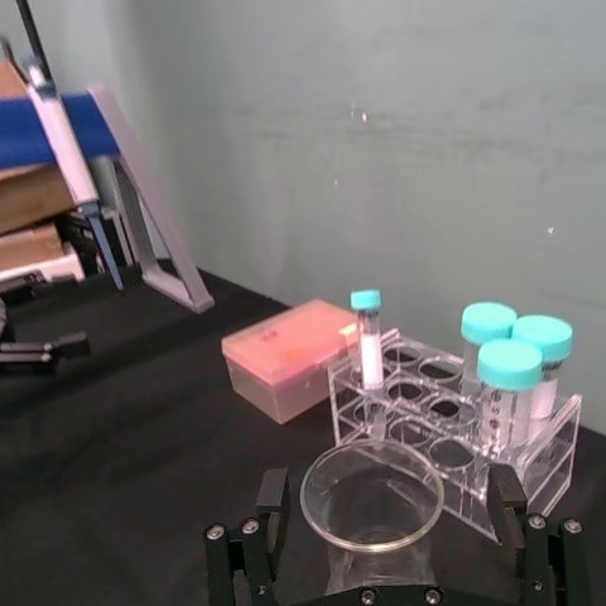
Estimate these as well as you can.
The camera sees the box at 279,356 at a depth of forty-three centimetres.
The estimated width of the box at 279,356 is eleven centimetres.
